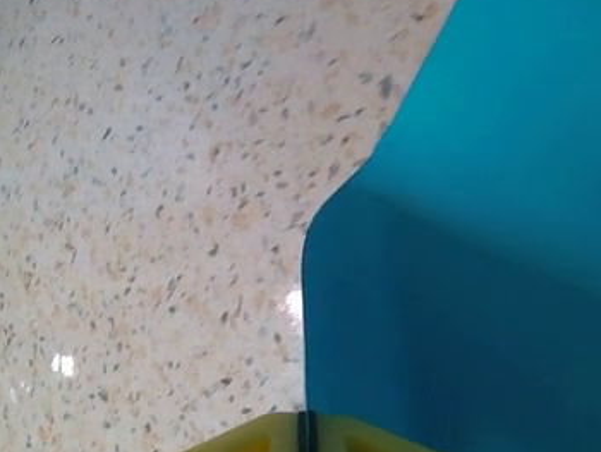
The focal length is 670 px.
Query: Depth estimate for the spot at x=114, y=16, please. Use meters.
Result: 0.21 m
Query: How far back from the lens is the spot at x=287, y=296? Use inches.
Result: 6 in
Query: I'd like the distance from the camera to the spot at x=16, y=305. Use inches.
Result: 9 in
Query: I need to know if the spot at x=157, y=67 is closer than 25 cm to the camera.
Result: Yep
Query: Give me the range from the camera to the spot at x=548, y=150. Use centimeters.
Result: 12 cm
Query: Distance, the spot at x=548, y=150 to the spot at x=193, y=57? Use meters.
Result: 0.10 m
